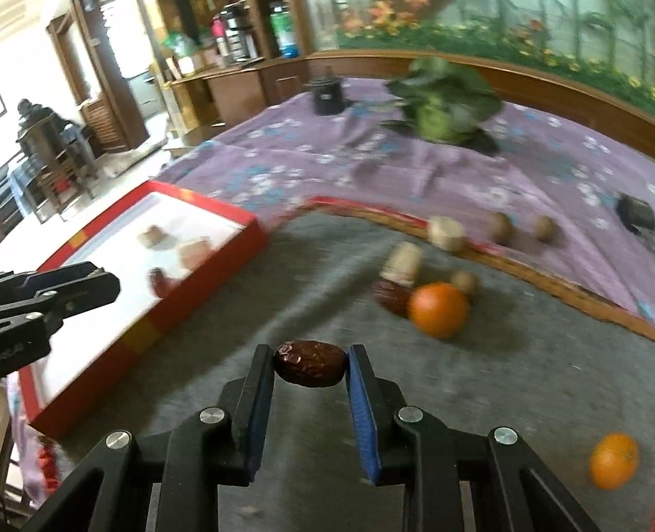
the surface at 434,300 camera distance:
179 millimeters
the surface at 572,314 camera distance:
180 millimeters
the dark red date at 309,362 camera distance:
114 millimeters
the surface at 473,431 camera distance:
147 millimeters
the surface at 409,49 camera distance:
1062 millimeters
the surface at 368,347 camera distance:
196 millimeters
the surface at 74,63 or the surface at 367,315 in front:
the surface at 367,315
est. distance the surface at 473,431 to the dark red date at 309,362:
111 millimeters
